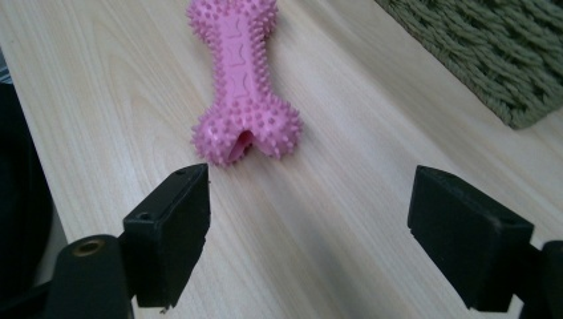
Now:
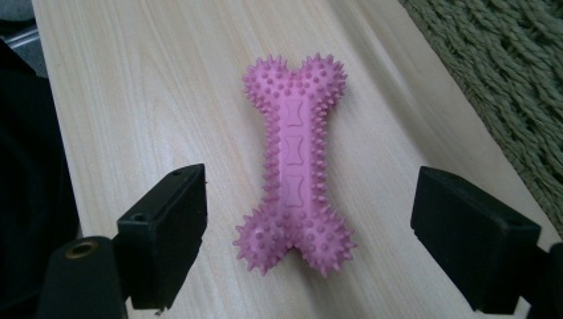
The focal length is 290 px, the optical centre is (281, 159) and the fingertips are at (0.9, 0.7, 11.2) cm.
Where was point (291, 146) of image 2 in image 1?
[233, 51]
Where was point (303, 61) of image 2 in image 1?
out of view
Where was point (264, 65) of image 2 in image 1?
out of view
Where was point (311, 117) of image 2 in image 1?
[248, 30]
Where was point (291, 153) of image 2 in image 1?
[233, 56]
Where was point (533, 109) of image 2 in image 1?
out of view
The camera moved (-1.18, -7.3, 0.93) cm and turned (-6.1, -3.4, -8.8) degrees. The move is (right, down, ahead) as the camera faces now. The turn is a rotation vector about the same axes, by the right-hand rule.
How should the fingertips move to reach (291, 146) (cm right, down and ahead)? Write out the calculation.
In image 1: (233, 51)
Lens distortion: small
Without the rotation = (233, 51) rotated by (6.1, 3.4, 8.8) degrees = (269, 10)
Shift in y = 10 − 146 = -136 px
Pixels from centre = 10 − 159 = -149 px
Depth = (focal length × move down − pixels from centre × move ahead) ÷ shift = (290 × (-7.3) − (-149) × 0.93) ÷ (-136) = (-2117 − (-138.57)) ÷ (-136) = -1978.43 ÷ (-136) = 14.5 cm
Right of the camera = (x − centre x) × depth ÷ focal length = (291 − 281) × 14.5 ÷ 290 = 0.5 cm
Down from the camera = (y − centre y) × depth ÷ focal length = (146 − 159) × 14.5 ÷ 290 = -0.7 cm
Offset = (right, down, depth) − fingertips = (0.5, -0.7, 14.5) − (0.9, 0.7, 11.2) = (-0.4, -1.4, 3.3) cm
Would the fingertips close on that exact spot? no
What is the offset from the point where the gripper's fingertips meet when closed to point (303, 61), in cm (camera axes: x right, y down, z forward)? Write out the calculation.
In image 1: out of view, so can't triangulate
Depth by eye ≈ 15.9 cm
Right of the camera = (x − centre x) × depth ÷ focal length = (303 − 281) × 15.9 ÷ 290 = 1.2 cm
Down from the camera = (y − centre y) × depth ÷ focal length = (61 − 159) × 15.9 ÷ 290 = -5.4 cm
Offset = (right, down, depth) − fingertips = (1.2, -5.4, 15.9) − (0.9, 0.7, 11.2) = (0.3, -6.1, 4.7) cm
Would the fingertips close on that exact spot? no
